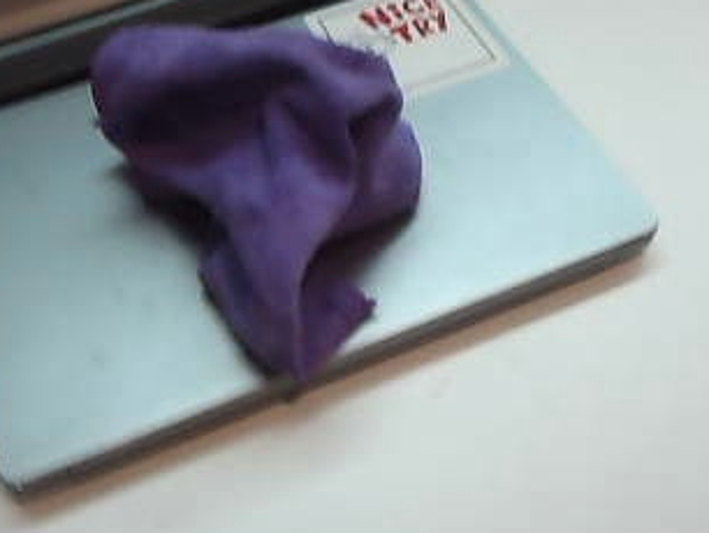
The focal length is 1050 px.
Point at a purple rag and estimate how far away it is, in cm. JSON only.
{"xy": [274, 126], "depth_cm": 45.3}
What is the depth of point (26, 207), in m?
0.531
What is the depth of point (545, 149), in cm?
54.0
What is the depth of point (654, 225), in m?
0.506
